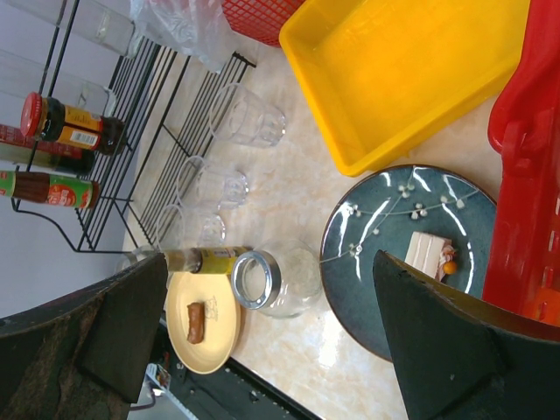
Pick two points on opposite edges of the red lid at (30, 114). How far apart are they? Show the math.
True size: about 5.9 cm
Edge pixels: (28, 134), (34, 93)
Size in pixels = sqrt((34 - 28)^2 + (134 - 93)^2) = 41 px
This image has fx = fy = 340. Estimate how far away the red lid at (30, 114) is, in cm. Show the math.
Distance from the camera = focal length * true size / size in pixels = 340 * 5.9 / 41 = 48.9 cm
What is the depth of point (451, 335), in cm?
8.4
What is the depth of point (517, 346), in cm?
6.2
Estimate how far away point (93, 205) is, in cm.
59.4
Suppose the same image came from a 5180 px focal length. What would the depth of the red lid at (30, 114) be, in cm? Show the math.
Distance from the camera = focal length * true size / size in pixels = 5180 * 5.9 / 41 = 745.4 cm
